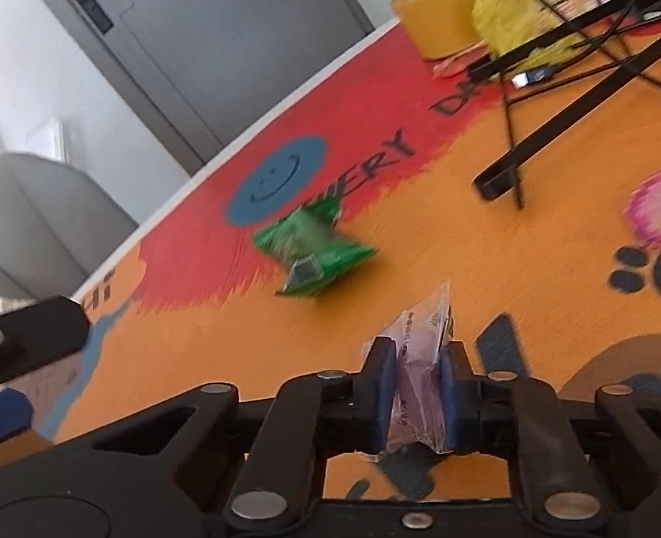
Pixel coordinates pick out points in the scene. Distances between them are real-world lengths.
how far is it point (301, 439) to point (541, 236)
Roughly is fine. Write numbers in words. Seven inches.
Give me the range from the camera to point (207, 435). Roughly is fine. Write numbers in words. Three inches.
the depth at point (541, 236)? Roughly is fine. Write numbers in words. Nine inches.
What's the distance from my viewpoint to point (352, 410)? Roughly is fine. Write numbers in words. Four inches.
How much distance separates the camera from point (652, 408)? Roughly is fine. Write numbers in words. Three inches.
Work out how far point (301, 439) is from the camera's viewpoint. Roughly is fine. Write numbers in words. Three inches.
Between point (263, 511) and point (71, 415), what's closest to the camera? Point (263, 511).
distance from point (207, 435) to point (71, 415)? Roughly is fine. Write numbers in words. Fourteen inches.
